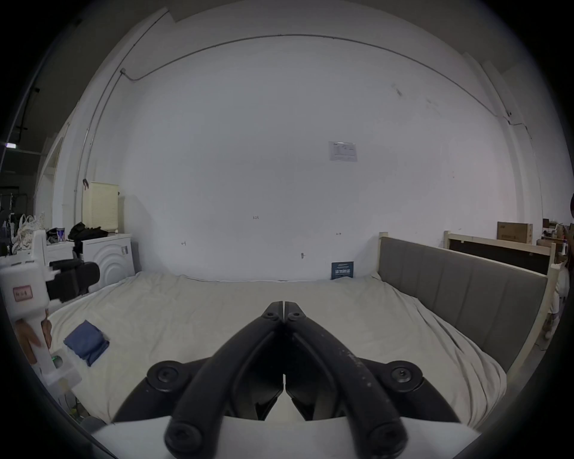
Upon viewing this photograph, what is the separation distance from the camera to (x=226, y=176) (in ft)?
3.979

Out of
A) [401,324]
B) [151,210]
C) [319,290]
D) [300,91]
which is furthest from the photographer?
[151,210]

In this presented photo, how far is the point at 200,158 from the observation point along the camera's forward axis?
3.958 feet

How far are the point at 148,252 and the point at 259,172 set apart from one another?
129.5cm

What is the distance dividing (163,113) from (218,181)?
1.128 m

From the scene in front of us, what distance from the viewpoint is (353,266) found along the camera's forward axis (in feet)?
4.028

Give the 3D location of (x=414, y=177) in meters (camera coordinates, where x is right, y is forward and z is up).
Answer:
(1.126, 1.177, 0.465)

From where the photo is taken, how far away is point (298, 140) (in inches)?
46.67

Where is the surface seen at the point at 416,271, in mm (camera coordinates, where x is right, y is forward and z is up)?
(648, 677, -207)

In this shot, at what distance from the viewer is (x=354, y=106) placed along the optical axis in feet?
3.774

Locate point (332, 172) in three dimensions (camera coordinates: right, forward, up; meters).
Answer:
(0.342, 1.196, 0.428)

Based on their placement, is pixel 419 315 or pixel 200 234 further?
pixel 200 234

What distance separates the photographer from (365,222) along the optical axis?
121.1 cm

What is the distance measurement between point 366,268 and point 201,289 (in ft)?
3.948

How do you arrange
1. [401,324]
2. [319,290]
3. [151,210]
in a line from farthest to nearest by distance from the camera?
[151,210] → [319,290] → [401,324]

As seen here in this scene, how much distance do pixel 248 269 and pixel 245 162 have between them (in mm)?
817

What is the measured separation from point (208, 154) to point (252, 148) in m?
0.375

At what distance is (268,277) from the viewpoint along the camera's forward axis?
4.077ft

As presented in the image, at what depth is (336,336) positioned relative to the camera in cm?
53.3

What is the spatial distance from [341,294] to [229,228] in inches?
35.54

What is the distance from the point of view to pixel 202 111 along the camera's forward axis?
1176mm

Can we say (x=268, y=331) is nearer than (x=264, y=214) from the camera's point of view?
Yes

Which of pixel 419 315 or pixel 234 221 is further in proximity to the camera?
pixel 234 221
